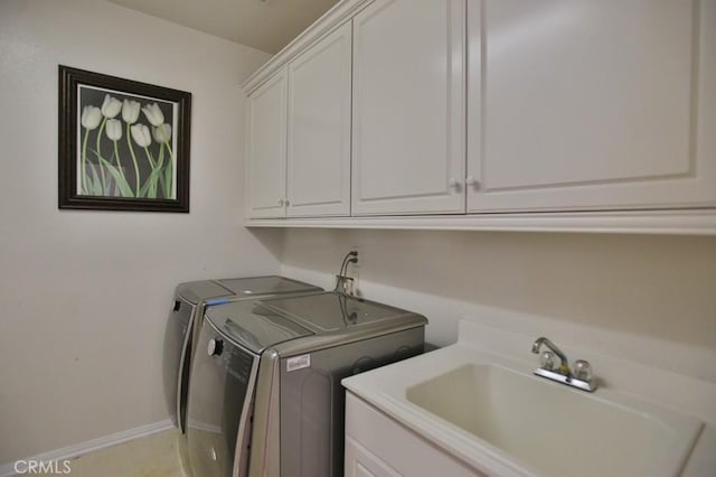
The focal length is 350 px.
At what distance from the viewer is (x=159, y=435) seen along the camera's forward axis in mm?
2146

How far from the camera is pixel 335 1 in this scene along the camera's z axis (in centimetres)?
191

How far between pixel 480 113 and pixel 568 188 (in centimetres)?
33

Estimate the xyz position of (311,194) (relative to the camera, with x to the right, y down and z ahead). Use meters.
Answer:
(-0.23, -0.22, 1.71)

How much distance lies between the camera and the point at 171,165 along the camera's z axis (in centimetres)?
219

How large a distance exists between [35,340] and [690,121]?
275 centimetres

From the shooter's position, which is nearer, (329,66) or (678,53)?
(678,53)

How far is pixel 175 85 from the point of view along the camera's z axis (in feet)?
7.16

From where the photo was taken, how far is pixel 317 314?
4.75 feet

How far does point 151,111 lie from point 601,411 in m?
2.58

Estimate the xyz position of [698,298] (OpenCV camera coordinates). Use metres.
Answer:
(0.86, 0.15, 0.87)

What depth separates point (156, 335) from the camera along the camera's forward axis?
218cm

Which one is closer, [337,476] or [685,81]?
[685,81]

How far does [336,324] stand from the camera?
51.0 inches

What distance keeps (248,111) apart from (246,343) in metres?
1.79

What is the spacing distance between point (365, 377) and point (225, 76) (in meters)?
2.21

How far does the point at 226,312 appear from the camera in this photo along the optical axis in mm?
1455

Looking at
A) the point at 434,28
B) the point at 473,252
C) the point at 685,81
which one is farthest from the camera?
the point at 473,252

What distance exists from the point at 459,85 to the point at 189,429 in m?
1.69

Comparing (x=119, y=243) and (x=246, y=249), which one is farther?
(x=246, y=249)

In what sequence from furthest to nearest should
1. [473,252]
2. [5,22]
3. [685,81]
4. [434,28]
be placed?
[5,22], [473,252], [434,28], [685,81]

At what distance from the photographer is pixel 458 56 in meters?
1.03

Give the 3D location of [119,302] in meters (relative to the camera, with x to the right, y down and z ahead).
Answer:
(-1.43, 0.38, 2.06)
